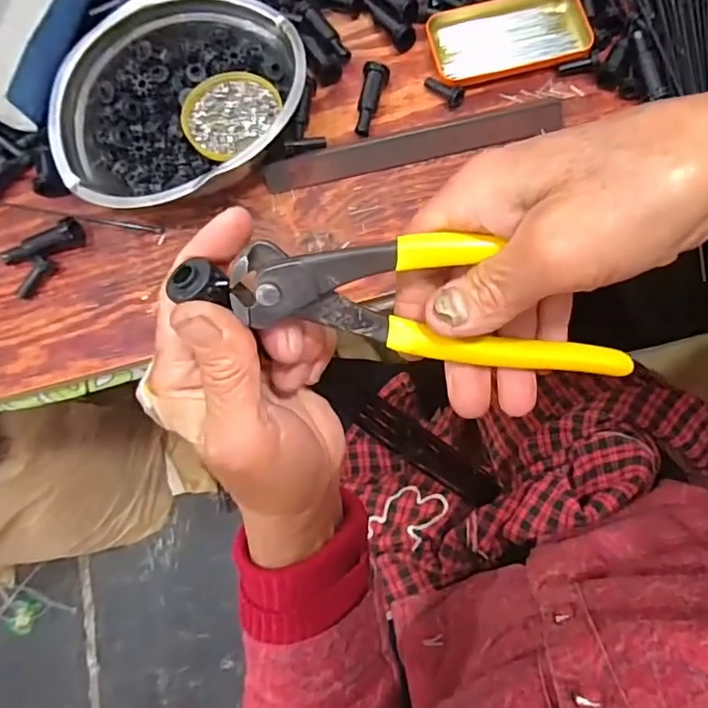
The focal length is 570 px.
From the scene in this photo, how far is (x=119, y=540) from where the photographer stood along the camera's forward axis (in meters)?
1.240

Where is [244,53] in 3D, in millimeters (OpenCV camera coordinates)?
(-98, -273, 507)

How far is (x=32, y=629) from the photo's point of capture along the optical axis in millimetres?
1282

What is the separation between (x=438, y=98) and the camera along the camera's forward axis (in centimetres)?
50.1

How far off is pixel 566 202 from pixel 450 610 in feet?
1.425

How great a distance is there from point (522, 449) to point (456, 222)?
42.9 centimetres

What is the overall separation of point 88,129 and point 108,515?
852 mm

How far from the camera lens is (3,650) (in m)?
1.301

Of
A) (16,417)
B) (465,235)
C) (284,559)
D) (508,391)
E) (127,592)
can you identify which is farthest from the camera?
(127,592)

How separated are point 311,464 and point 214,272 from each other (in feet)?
0.315

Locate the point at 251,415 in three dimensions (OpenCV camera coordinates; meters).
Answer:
(-0.037, 0.022, 0.221)

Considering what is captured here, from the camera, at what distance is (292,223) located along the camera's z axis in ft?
1.640

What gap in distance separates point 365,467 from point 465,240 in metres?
0.451

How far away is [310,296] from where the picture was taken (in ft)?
0.694

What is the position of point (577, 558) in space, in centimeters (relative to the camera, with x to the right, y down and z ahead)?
(16.9, 15.2, 42.1)

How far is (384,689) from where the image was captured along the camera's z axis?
1.090ft

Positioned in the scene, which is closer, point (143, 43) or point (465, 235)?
point (465, 235)

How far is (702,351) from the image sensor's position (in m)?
0.726

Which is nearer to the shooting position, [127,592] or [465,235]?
[465,235]

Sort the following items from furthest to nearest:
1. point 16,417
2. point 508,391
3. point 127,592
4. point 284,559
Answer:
1. point 127,592
2. point 16,417
3. point 284,559
4. point 508,391

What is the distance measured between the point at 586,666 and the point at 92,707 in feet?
4.199

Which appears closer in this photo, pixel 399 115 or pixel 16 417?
pixel 399 115

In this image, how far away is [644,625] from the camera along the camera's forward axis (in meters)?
0.233
